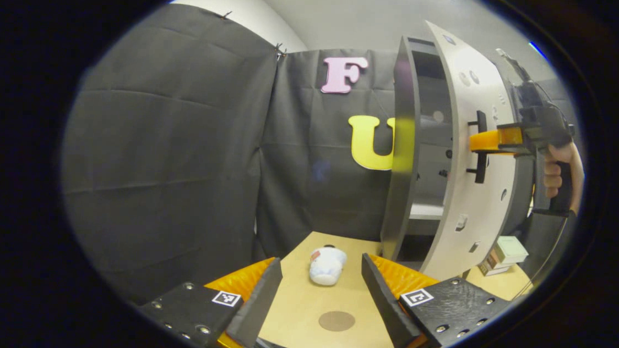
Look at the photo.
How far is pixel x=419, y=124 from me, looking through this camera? 366 millimetres.
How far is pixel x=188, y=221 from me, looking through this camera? 655 millimetres.
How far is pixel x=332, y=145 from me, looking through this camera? 939 millimetres.
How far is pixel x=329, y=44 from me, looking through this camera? 2012 millimetres.
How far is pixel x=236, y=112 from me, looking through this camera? 849 millimetres.
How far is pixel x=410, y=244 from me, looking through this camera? 570 millimetres.
